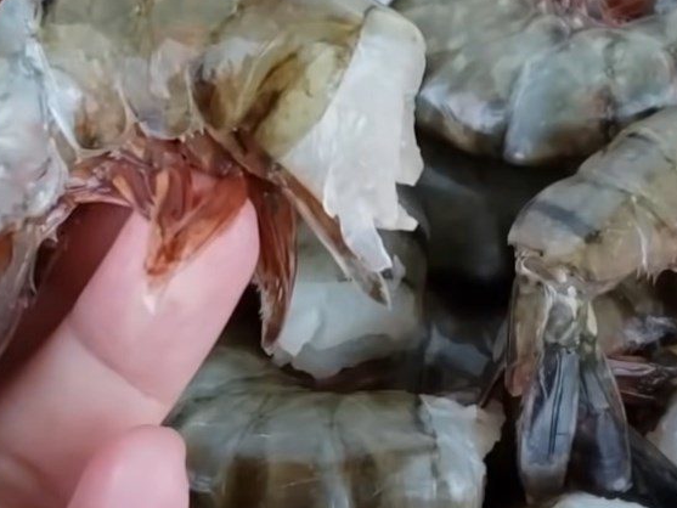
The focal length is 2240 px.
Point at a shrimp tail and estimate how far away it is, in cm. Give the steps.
Location: (571, 406)
Endpoints: (567, 287), (584, 486)
Apparent size = √((584 − 567)² + (486 − 287)²) = 200 px
Real size ≈ 2.6 cm
Depth = focal length × real size / apparent size = 2240 × 2.6 / 200 = 29.1 cm
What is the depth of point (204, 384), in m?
0.317
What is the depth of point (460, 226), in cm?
32.8
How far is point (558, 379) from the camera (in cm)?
29.1
